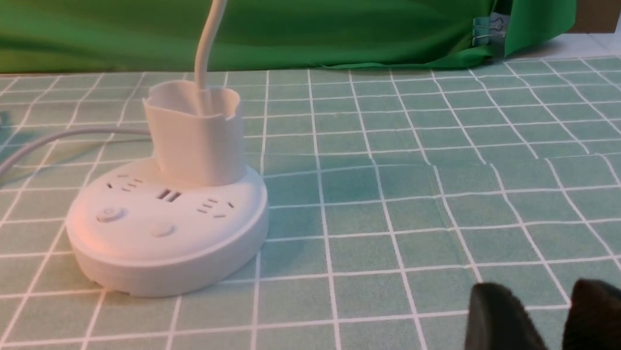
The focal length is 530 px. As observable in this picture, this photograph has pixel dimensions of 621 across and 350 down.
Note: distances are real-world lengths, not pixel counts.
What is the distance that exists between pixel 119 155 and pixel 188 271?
196 millimetres

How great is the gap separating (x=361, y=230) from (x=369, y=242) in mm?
14

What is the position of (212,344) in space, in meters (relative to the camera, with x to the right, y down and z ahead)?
(-0.056, 0.098, 0.312)

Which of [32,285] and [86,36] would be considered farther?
[86,36]

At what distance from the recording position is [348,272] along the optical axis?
0.35 meters

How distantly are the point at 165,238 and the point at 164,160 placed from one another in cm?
7.4

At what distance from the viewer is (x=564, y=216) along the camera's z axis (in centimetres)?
39.2

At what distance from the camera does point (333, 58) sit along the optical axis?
63.2cm

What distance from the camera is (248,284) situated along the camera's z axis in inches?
13.76

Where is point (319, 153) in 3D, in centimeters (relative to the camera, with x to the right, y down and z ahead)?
(0.9, -2.0, 48.1)

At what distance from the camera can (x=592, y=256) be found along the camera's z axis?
0.36 metres

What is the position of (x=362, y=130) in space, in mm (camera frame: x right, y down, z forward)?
(51, -43, 514)

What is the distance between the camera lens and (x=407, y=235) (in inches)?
15.11

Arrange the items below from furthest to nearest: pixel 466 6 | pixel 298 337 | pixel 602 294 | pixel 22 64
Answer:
pixel 22 64 > pixel 466 6 > pixel 298 337 > pixel 602 294

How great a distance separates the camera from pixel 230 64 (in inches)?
25.13

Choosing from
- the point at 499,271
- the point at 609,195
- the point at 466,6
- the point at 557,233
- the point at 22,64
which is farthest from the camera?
the point at 22,64

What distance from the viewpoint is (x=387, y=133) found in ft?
1.67

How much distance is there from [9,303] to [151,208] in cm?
10.1

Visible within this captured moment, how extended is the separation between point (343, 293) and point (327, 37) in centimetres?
37.1

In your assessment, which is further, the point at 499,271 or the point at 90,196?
the point at 90,196

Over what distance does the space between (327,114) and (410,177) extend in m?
0.13

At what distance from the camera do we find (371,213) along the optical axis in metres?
0.41

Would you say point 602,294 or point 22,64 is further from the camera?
point 22,64
